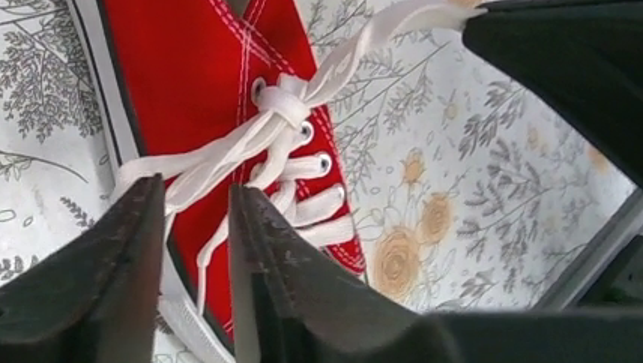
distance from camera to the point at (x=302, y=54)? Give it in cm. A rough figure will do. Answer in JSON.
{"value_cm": 24}
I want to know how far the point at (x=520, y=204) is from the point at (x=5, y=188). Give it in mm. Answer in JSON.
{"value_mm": 355}
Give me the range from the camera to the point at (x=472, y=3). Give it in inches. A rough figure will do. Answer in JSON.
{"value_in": 16}
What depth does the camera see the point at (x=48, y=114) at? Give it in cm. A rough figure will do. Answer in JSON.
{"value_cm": 22}
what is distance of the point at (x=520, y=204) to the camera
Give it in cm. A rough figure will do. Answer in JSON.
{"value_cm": 47}
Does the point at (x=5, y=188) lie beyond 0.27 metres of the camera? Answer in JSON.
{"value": false}
